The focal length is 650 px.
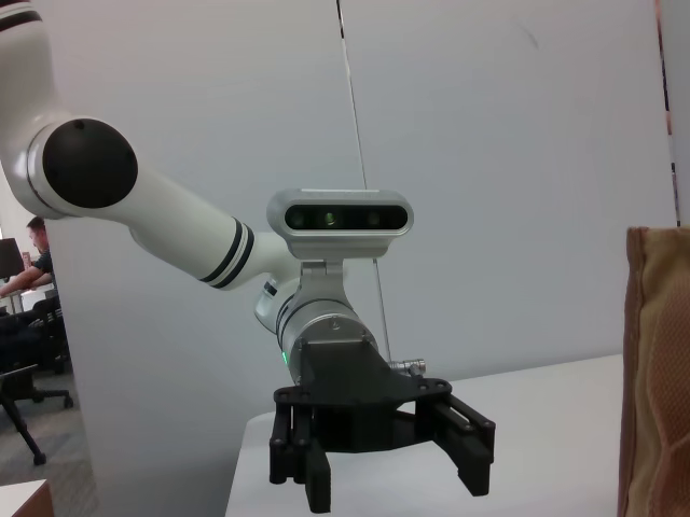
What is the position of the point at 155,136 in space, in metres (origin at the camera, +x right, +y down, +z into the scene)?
(-0.242, -0.153, 0.808)

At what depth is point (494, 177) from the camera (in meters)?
0.854

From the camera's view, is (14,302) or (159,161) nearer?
(159,161)

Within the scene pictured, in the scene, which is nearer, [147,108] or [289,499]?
[289,499]

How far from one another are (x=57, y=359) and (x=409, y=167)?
3.415m

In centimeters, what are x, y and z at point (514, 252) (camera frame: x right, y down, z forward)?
(21.6, -1.0, 87.0)

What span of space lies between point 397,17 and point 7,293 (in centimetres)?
359.5

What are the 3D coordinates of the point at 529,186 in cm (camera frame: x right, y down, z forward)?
(23.3, -9.6, 86.1)

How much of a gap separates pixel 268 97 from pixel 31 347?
322.5 cm

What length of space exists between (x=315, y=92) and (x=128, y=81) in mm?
225

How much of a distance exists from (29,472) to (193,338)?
6.710 feet

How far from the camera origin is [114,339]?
32.97 inches

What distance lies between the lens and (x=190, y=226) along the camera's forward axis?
1.635ft

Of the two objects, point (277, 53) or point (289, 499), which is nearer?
point (289, 499)

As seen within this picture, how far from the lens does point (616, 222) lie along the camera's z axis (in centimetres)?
87.6

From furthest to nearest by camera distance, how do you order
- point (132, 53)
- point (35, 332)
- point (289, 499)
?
point (35, 332) > point (132, 53) > point (289, 499)

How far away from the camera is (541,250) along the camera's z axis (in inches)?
34.37

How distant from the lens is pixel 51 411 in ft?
10.729

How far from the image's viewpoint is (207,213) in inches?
20.19

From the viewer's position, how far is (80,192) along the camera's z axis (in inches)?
16.91

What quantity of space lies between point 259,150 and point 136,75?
169 mm

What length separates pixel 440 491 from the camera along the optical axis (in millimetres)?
557

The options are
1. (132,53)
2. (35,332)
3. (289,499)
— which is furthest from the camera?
(35,332)
